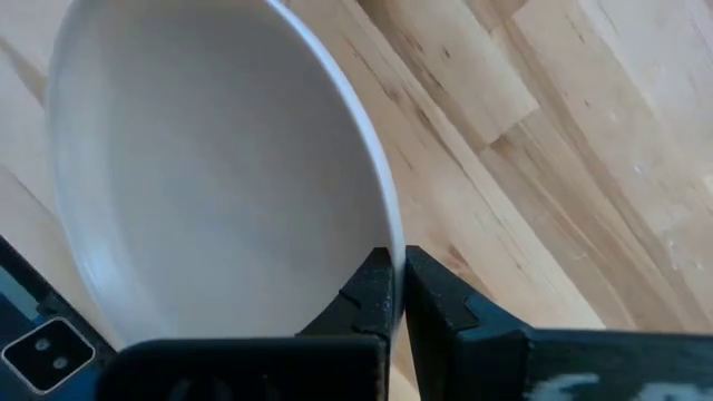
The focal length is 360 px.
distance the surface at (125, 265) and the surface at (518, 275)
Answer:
221 millimetres
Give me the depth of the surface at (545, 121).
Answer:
205 millimetres
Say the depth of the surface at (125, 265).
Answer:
171 millimetres
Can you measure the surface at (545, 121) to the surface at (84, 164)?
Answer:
235 millimetres
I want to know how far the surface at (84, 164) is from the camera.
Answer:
161 millimetres
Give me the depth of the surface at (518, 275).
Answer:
230 millimetres
